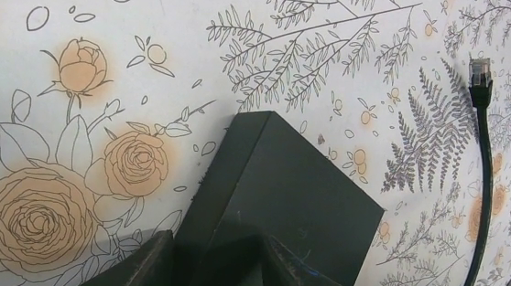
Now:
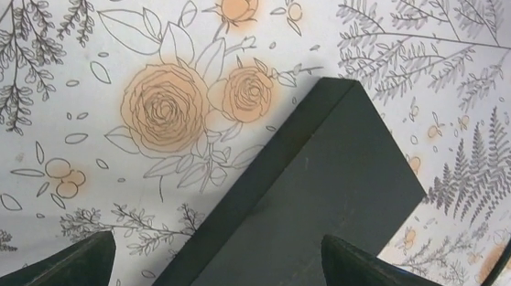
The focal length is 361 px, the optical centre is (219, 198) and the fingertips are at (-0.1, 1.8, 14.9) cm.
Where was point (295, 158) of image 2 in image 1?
[223, 216]
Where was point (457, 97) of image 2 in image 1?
[378, 74]
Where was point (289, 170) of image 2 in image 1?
[221, 229]
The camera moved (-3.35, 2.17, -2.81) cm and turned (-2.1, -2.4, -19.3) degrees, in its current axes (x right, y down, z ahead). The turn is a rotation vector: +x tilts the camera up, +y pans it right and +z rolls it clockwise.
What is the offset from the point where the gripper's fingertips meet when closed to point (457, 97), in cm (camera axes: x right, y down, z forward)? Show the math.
Same point in image 1: (378, 74)
Lens distortion: small
Corrected for the turn = (378, 74) rotated by (2.1, 2.4, 19.3) degrees = (434, 121)
Disparity in y = 121 − 97 = 24 px
Pixels from centre = 121 − 198 = -77 px
Depth = (focal length × move down − pixels from centre × move ahead) ÷ disparity = (361 × 2.17 − (-77) × (-2.81)) ÷ 24 = (783.37 − 216.37) ÷ 24 = 567 ÷ 24 = 23.6 cm
Right of the camera ≈ 15.8 cm
Down from the camera ≈ -6.7 cm
From the fingertips = (right, down, depth) − fingertips = (15.8, -6.7, 23.6) − (-0.1, 1.8, 14.9) = (15.9, -8.5, 8.7) cm
Between the fingers? no
